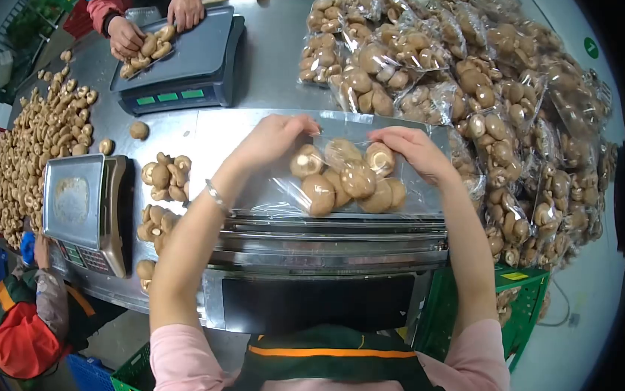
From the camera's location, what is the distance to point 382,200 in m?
0.334

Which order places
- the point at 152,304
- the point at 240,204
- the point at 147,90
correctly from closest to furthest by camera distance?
1. the point at 152,304
2. the point at 240,204
3. the point at 147,90

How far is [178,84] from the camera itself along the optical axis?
438 millimetres

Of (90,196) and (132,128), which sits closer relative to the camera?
(90,196)

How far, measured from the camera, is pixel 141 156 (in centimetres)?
50.9

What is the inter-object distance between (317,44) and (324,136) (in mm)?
347

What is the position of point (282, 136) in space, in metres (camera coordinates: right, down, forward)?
(-0.038, -0.076, 0.289)

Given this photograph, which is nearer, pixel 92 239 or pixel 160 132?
pixel 92 239

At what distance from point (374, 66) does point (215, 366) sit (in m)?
0.621

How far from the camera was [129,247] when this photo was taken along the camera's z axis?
0.489 m

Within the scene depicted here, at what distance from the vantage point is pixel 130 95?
435 mm

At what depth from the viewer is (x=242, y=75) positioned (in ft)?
1.809

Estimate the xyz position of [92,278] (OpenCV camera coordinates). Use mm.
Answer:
(-736, 286, 467)

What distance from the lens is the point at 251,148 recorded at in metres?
0.281

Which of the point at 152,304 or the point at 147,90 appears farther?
the point at 147,90

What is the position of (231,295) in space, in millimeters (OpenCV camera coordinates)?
(-153, 197, 398)

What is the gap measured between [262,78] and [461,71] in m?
0.553

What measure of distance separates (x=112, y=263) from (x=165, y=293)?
1.415 ft

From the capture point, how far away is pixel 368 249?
385 mm

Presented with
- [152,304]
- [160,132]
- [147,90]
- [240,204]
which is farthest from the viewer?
[160,132]

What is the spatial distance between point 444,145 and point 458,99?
0.155 m

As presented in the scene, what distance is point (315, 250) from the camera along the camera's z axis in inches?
15.04

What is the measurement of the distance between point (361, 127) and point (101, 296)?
2.877 ft
